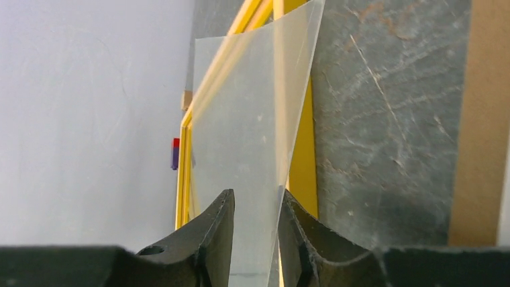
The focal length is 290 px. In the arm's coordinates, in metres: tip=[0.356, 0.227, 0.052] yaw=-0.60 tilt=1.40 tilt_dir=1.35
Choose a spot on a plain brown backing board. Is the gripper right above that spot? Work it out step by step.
Plain brown backing board: at (485, 121)
Where the gripper would land: (327, 200)
Error right in the picture ≈ 0.089 m
Error up in the picture ≈ 0.013 m
Picture right, in the arm's axes = (cos(yaw), sin(yaw)) = (cos(-0.60), sin(-0.60)) = (0.825, -0.565)
Picture up, in the arm's axes = (-sin(yaw), cos(yaw)) = (0.565, 0.825)
Move = error right * picture right + error up * picture up = 0.089 * (0.825, -0.565) + 0.013 * (0.565, 0.825) = (0.081, -0.040) m
New position = tip + move = (0.356, 0.227) + (0.081, -0.040) = (0.437, 0.187) m
Distance to move = sqrt(0.081^2 + (-0.040)^2) = 0.090 m
Lined up (within 0.02 m)? 0.090 >= 0.02, so no
